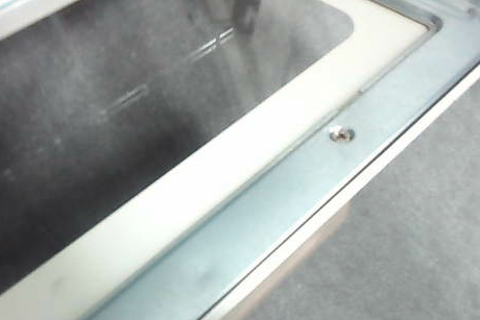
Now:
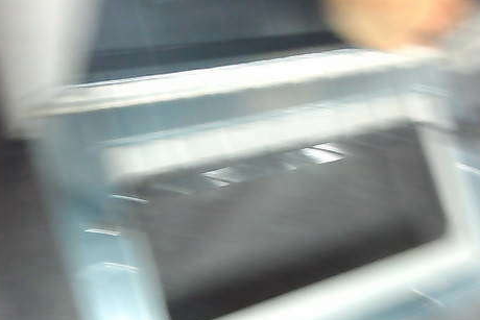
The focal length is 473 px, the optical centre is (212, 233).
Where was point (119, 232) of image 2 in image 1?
out of view
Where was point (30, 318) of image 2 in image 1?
out of view
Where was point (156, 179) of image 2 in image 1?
out of view
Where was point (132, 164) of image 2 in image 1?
out of view
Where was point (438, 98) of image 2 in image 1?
out of view
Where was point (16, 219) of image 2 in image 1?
out of view
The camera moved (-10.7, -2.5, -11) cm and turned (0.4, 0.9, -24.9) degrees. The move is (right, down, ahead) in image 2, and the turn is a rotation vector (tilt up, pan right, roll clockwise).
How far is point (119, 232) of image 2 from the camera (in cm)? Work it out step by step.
Match in image 1: out of view, so can't triangulate
Estimated depth ≈ 28.6 cm
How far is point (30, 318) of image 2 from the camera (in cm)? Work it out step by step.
Match in image 1: out of view, so can't triangulate
Estimated depth ≈ 26.3 cm
